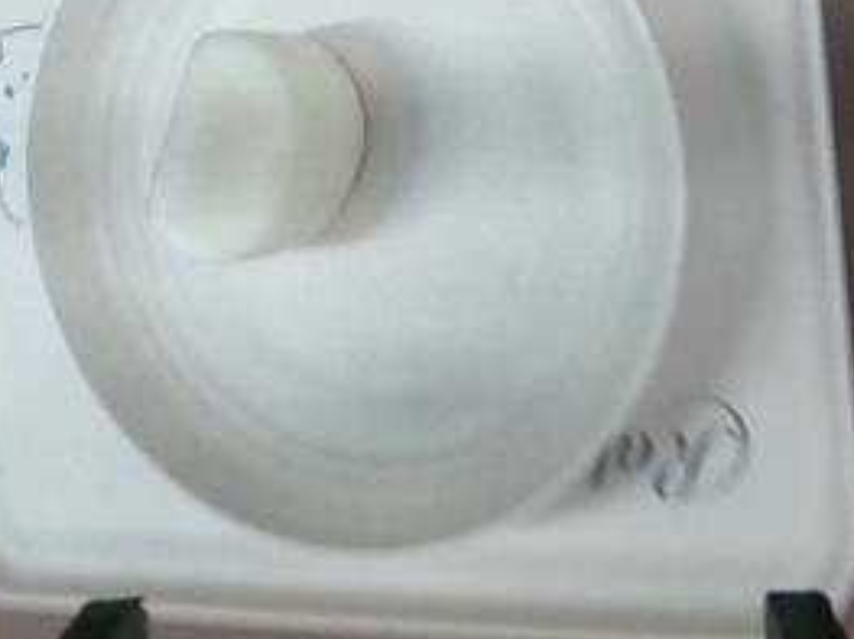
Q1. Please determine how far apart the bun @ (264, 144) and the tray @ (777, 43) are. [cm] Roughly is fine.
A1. The distance is about 13 cm.

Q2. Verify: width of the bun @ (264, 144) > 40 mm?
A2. Yes.

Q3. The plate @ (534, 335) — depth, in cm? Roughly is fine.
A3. It's 34 cm away.

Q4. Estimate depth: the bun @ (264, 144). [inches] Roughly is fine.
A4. Approximately 12 in.

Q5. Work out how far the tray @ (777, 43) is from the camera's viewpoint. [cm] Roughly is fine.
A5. Somewhere near 31 cm.

